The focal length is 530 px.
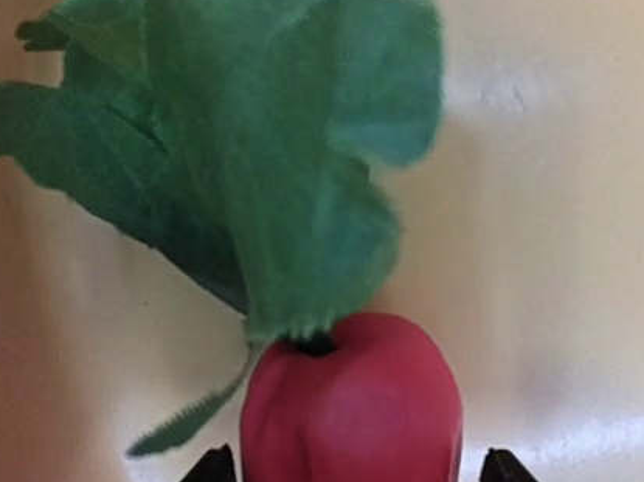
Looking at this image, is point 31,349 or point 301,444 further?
point 31,349

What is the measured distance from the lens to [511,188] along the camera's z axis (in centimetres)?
10.6

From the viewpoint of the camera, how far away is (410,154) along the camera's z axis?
0.107 metres

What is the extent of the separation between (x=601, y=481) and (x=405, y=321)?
7.2 cm

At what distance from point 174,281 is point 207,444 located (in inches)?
1.74

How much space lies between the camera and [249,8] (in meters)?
0.096

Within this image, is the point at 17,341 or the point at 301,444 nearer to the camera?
the point at 301,444

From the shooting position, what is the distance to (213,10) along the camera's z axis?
95 mm

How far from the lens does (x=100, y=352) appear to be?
0.406 ft

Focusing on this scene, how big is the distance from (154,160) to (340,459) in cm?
6.8

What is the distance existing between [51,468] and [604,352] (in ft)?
0.440

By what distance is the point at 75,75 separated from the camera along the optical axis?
0.352 feet

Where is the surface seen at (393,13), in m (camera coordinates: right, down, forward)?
(0.014, -0.047, 0.102)

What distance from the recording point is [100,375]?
12.4 cm

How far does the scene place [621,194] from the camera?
102 millimetres

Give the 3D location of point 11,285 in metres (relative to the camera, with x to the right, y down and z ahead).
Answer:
(-0.071, 0.011, 0.107)

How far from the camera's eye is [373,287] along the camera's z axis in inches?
4.40

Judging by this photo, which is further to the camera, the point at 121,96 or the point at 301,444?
the point at 121,96

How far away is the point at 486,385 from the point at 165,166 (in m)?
0.085

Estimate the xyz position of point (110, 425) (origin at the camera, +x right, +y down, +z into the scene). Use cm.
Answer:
(-5.6, 4.9, 12.7)

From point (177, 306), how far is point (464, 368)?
2.66 inches
